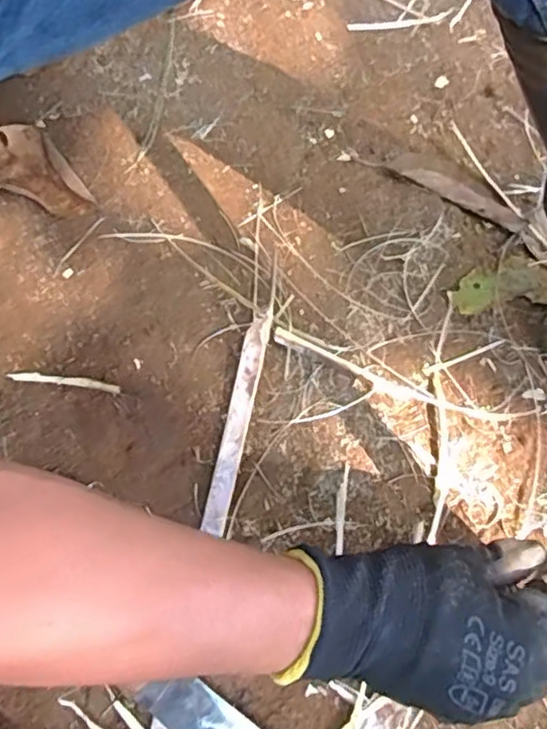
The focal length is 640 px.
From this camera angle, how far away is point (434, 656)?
29.8 centimetres

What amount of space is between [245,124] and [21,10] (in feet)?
0.909

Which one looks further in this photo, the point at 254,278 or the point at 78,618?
the point at 254,278

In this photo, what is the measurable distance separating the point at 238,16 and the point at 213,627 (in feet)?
1.803

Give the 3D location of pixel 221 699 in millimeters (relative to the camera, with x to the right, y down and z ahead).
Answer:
(-35, 222, 427)

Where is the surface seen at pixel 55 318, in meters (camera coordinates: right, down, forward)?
(-0.175, -0.037, 0.514)

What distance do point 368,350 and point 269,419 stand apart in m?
0.099

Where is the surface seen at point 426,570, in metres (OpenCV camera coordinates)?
(0.076, 0.102, 0.316)

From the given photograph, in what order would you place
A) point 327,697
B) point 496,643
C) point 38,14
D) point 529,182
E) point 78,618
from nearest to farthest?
point 78,618
point 496,643
point 38,14
point 327,697
point 529,182

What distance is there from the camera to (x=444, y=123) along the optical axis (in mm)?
579

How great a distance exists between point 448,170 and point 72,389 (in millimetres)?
367

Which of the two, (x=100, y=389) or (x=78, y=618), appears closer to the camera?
(x=78, y=618)

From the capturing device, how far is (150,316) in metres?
0.512

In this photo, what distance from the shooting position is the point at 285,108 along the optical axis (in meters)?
0.576

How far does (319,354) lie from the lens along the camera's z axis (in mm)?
500

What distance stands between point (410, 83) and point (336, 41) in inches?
3.15

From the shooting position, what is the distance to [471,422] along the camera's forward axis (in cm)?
50.0

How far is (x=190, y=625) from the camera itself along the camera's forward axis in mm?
263

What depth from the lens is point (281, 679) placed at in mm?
301

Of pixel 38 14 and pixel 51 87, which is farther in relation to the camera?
pixel 51 87

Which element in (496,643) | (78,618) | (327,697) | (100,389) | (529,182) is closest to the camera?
(78,618)

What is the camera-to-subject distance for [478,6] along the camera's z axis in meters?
0.610

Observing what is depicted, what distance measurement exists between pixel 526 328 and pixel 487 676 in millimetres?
307
